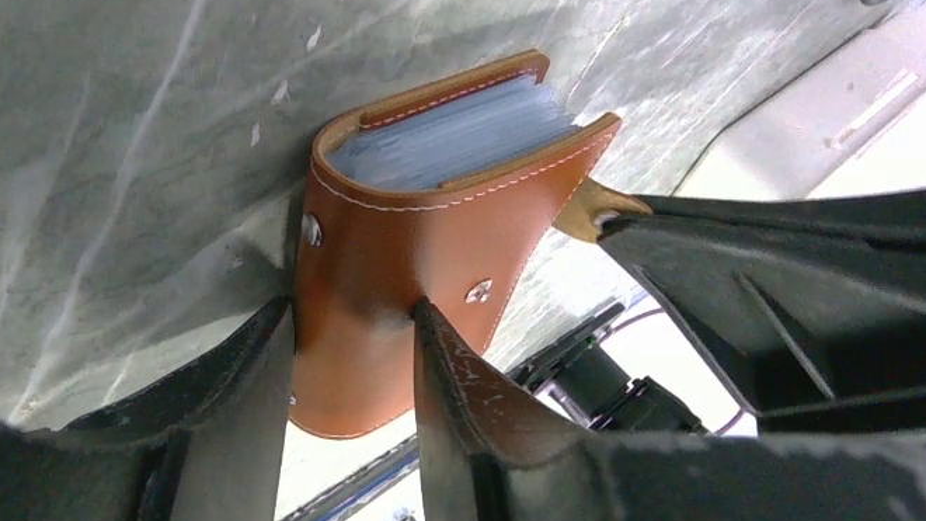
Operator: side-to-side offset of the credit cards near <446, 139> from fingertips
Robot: 0.8 inches right
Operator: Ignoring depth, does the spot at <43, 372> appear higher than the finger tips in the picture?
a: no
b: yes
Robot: a
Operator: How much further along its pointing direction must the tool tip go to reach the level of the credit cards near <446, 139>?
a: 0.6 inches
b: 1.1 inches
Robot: a
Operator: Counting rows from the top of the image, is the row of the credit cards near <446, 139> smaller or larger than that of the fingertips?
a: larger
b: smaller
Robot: b
